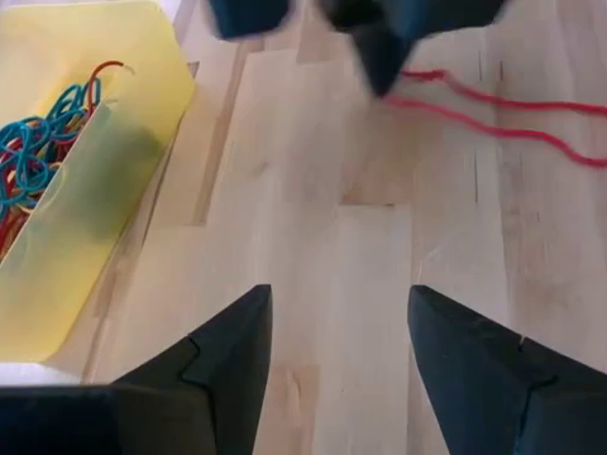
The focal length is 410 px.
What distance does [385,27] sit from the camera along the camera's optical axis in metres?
0.211

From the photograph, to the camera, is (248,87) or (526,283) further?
(248,87)

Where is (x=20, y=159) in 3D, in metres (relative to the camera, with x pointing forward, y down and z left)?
(0.288, -0.048, 0.200)

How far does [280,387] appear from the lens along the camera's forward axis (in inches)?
8.22

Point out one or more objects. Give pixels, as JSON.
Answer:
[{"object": "red rubber band", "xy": [515, 116]}]

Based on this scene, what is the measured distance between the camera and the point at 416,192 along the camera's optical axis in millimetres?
235

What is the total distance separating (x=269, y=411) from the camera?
20.5cm

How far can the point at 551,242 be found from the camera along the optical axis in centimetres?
20.3

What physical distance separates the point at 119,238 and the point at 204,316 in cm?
9.3

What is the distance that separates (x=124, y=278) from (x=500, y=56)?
0.282 metres

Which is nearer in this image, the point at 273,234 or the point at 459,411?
the point at 459,411

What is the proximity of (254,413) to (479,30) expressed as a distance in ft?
0.939

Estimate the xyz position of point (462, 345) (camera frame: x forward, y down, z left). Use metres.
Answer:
(0.077, 0.022, -0.030)

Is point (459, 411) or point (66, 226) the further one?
point (66, 226)

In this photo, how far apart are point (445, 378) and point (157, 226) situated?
0.772ft

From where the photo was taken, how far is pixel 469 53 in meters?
0.268

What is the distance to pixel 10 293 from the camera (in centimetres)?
21.5

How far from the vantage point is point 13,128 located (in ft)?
1.000
